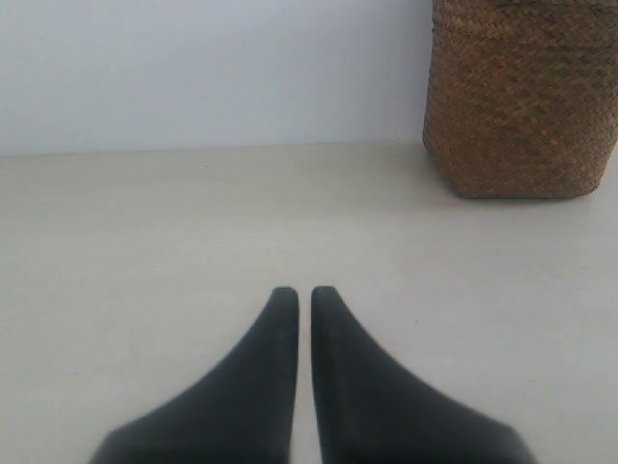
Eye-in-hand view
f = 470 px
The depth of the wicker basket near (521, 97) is 18 inches.
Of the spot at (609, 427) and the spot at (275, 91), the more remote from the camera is the spot at (275, 91).
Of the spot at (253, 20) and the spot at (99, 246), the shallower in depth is the spot at (99, 246).
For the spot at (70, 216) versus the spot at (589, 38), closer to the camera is the spot at (589, 38).
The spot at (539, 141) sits 19 inches from the camera.
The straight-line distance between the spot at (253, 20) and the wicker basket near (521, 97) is 13 inches.
